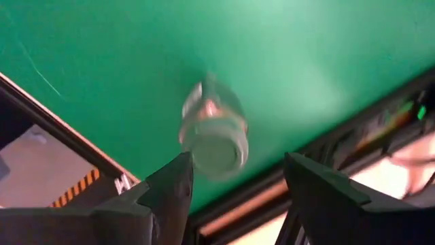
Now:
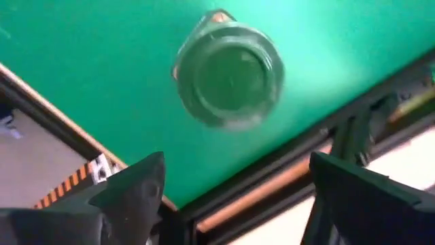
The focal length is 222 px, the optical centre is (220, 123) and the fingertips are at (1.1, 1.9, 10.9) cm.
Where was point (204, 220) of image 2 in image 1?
[206, 227]
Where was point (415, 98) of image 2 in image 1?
[371, 134]
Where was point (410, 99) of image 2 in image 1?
[368, 135]
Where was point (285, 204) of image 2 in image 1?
[271, 214]
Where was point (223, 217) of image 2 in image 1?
[220, 225]
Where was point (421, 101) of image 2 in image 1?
[376, 137]
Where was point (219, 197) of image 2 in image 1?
[218, 208]
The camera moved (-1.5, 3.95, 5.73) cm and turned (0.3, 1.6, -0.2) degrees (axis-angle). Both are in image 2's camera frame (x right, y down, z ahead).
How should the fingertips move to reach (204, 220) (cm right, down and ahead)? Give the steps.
Same point in image 1: (206, 227)
Lens distortion: small
With the camera's turn undone = (206, 227) rotated by (-0.3, -1.6, 0.2) degrees = (199, 229)
Disparity in y = 229 - 220 = 9 px, too small to triangulate
Depth ≈ 31.4 cm
Right of the camera = (x - centre x) * depth / focal length = (204 - 220) * 31.4 / 222 = -2.3 cm
Down from the camera = (y - centre y) * depth / focal length = (220 - 123) * 31.4 / 222 = 13.7 cm
From the fingertips = (right, down, depth) - fingertips = (-2.3, 13.7, 31.4) - (1.1, 1.9, 10.9) = (-3.4, 11.8, 20.5) cm
Would the fingertips close on that exact spot? no
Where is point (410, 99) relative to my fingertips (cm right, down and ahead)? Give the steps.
Same point in image 1: (368, 135)
Lens distortion: small
With the camera's turn undone = (368, 135) rotated by (-0.3, -1.6, 0.2) degrees = (359, 136)
Disparity in x = 359 - 410 = -51 px
Pixels from centre = 359 - 220 = 139 px
Depth = (focal length * move right - pixels from centre * move ahead) / disparity = (222 * (-1.5) - 139 * 5.73) / (-51) = (-333 - 796.47) / (-51) = -1129.47 / (-51) = 22.1 cm
Right of the camera ≈ 19.2 cm
Down from the camera ≈ -2.4 cm
From the fingertips = (right, down, depth) - fingertips = (19.2, -2.4, 22.1) - (1.1, 1.9, 10.9) = (18.1, -4.3, 11.2) cm
Would the fingertips close on that exact spot? no
